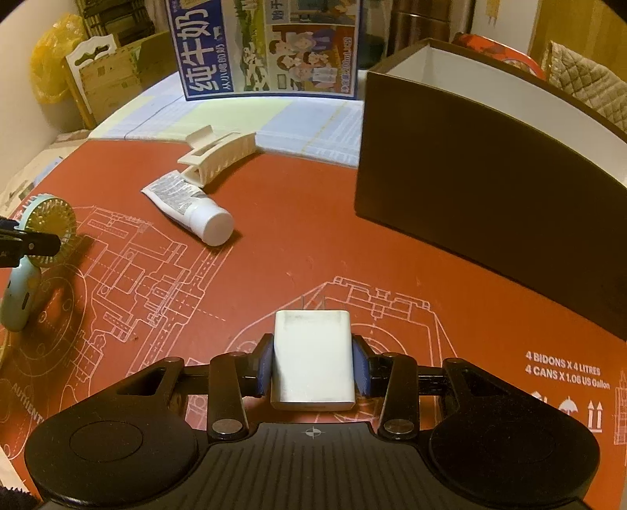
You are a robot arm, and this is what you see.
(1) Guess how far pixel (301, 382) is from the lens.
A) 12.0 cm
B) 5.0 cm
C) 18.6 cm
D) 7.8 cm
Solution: A
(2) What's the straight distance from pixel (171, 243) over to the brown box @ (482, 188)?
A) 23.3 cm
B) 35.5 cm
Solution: A
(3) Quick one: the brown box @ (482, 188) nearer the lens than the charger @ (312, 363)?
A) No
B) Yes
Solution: A
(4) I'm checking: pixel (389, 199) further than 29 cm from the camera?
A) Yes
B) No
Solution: B
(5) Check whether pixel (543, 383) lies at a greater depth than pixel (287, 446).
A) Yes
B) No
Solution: A
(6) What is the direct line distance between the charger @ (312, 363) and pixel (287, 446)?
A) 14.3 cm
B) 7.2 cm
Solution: B
